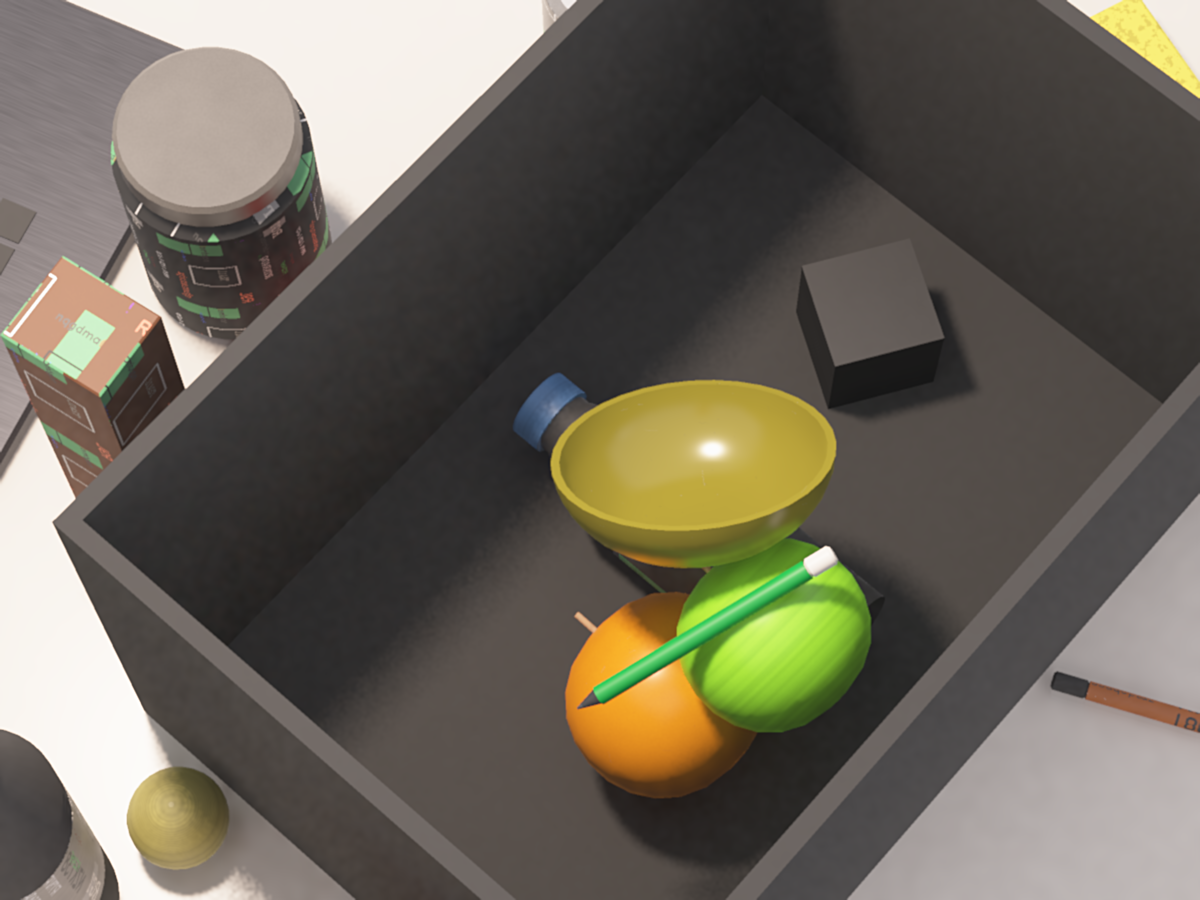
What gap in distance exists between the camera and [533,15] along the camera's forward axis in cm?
136.8

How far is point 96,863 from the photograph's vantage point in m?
1.17

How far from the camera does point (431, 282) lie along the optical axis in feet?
3.84

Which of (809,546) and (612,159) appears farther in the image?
(612,159)

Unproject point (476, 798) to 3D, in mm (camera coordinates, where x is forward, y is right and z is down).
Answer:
(1237, -49, 137)

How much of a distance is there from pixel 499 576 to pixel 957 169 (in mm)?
248

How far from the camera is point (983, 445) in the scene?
129.0 cm

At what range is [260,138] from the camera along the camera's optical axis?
1211 millimetres

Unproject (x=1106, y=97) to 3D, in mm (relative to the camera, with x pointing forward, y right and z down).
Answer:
(1136, 184, -128)

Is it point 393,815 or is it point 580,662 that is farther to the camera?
point 580,662

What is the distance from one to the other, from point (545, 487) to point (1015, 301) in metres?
0.21

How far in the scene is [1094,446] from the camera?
4.232 ft

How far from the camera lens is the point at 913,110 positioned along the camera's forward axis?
1257 millimetres

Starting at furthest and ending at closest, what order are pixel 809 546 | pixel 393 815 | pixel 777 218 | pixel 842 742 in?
pixel 777 218, pixel 842 742, pixel 809 546, pixel 393 815

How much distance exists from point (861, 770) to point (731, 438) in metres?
0.19

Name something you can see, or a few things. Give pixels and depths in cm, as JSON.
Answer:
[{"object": "pen", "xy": [711, 628], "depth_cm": 110.4}, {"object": "ball", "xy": [177, 817], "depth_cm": 119.7}]

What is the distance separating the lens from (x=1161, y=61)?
1.33 m

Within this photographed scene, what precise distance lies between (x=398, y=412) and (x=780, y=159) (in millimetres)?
215
